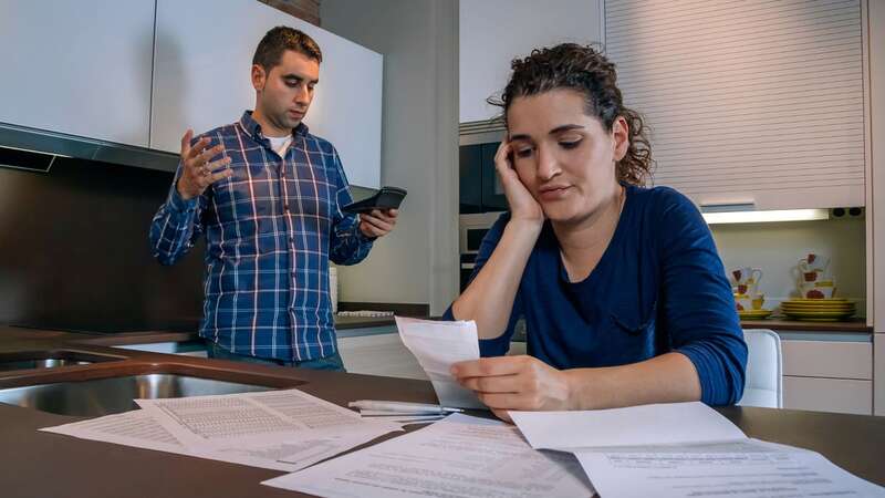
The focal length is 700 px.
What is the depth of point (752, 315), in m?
2.750
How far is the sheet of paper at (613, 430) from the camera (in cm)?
72.3
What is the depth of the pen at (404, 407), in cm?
86.6
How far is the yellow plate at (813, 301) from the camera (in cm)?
259.7
